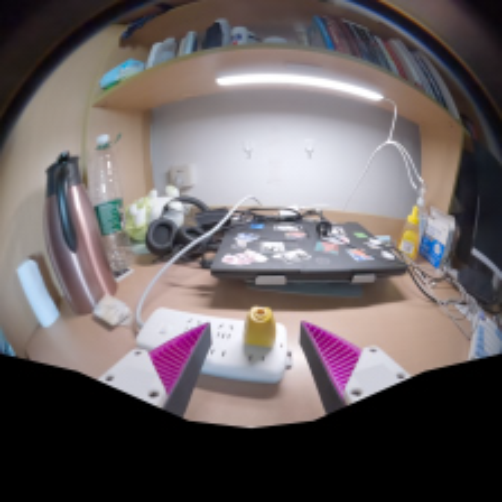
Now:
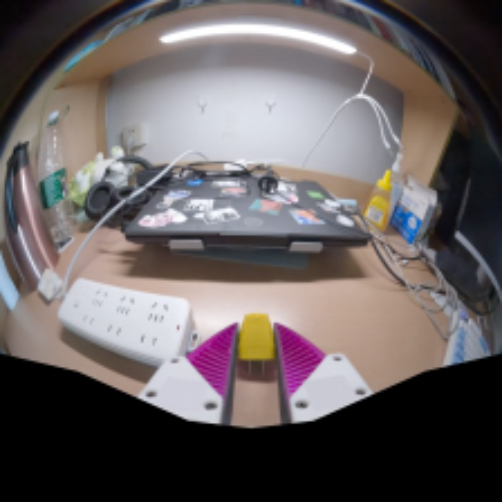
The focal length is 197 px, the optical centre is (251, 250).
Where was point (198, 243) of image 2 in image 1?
[281, 278]
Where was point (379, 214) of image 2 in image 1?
[411, 245]
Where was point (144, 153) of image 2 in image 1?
[195, 194]
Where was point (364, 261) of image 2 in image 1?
[403, 286]
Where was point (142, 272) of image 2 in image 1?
[223, 304]
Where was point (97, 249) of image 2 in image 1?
[166, 283]
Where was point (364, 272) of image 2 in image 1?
[404, 295]
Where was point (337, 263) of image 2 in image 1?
[383, 290]
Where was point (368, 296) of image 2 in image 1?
[409, 314]
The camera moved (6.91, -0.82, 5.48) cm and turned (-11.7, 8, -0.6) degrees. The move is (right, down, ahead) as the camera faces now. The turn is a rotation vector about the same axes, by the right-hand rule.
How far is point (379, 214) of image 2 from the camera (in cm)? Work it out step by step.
Match in image 1: (411, 245)
Lens distortion: too large to triangulate
Estimated depth ≈ 37.3 cm
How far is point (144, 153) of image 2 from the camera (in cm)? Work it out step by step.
Match in image 1: (195, 194)
Lens distortion: too large to triangulate
Estimated depth ≈ 57.2 cm
